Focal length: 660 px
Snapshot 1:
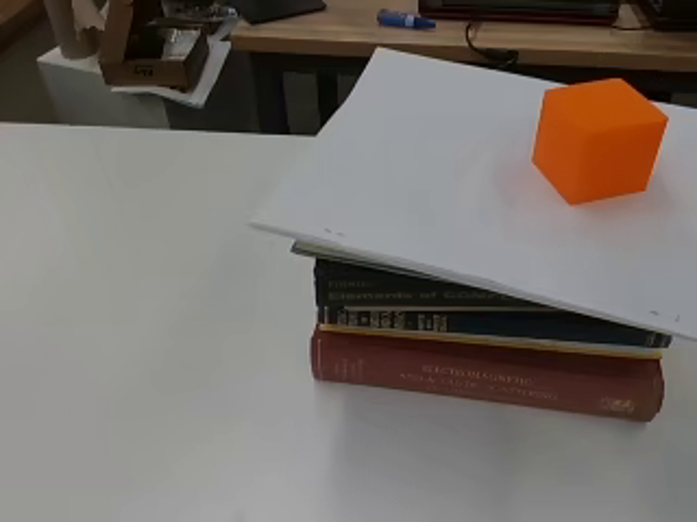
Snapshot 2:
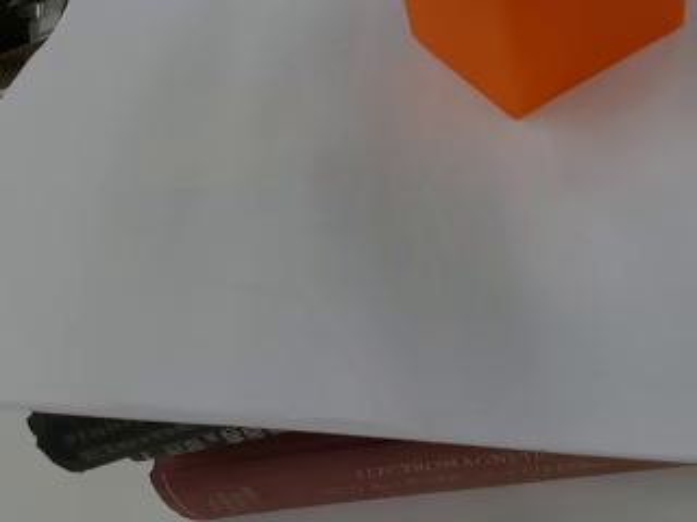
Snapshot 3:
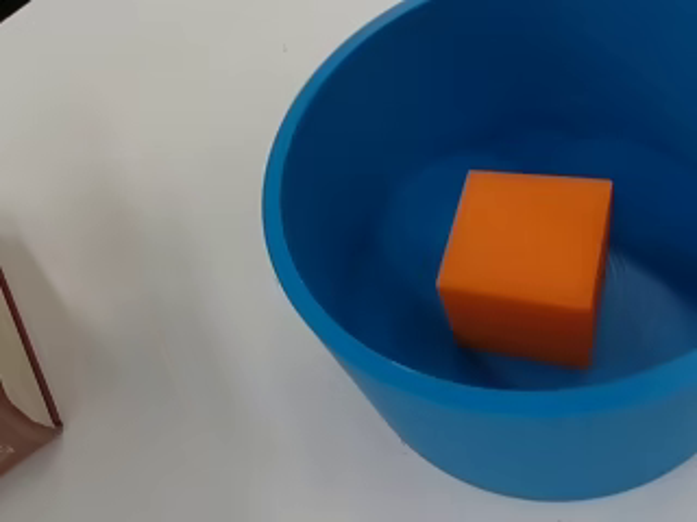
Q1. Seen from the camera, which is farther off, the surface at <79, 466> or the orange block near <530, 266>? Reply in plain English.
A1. Comparing the orange block near <530, 266> and the surface at <79, 466>, the more distant object is the surface at <79, 466>.

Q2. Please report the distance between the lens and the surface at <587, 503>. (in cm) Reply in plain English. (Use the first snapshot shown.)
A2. Along the camera's viewing axis, the surface at <587, 503> is 43.1cm out.

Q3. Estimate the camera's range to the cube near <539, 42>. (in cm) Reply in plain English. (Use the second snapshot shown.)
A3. The z-distance from the camera to the cube near <539, 42> is 14.4cm.

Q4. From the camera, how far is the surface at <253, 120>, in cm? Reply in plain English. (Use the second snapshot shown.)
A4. The camera's distance to the surface at <253, 120> comes out to 18.3cm.

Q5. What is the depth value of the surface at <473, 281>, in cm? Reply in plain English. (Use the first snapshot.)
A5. The camera is separated from the surface at <473, 281> by 35.1cm.

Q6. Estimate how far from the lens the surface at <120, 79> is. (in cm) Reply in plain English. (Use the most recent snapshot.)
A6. Looking through the camera, the surface at <120, 79> is about 44.7cm away.

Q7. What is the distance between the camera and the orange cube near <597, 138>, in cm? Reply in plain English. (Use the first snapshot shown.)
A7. From the lens, the orange cube near <597, 138> is about 36.1cm away.

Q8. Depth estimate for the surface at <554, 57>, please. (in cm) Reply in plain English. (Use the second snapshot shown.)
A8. The surface at <554, 57> sits 14.8cm from the camera.

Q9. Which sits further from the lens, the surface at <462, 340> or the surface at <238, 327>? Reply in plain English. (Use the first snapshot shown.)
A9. From the camera's viewpoint, the farther of the surface at <238, 327> and the surface at <462, 340> is the surface at <238, 327>.

